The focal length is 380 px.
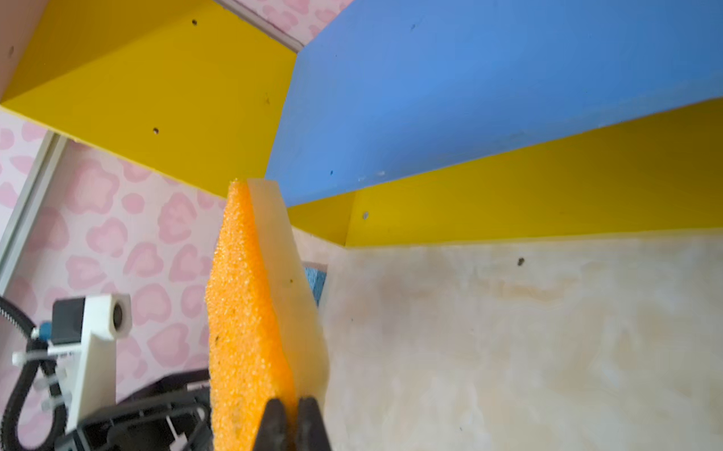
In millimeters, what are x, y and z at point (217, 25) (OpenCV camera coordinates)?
(-165, -215, 404)

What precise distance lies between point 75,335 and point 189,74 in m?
0.268

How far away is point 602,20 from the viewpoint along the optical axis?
0.175 metres

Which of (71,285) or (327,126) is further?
(71,285)

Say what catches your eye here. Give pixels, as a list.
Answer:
- orange-over-yellow sponge [247,333]

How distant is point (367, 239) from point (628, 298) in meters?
0.250

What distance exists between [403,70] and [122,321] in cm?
27.1

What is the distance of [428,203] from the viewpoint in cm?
40.9

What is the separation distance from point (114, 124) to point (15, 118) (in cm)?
34.2

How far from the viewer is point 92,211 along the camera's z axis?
0.565m

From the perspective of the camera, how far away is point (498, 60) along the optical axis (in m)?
0.211

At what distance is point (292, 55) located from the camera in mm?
468

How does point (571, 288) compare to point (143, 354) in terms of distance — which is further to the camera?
point (143, 354)

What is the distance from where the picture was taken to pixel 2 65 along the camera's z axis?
0.250 meters

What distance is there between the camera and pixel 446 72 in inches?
9.38

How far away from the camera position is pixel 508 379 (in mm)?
313

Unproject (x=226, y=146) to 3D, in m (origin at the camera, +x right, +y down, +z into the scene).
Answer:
(-0.151, -0.082, 0.404)

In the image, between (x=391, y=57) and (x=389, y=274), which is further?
(x=389, y=274)
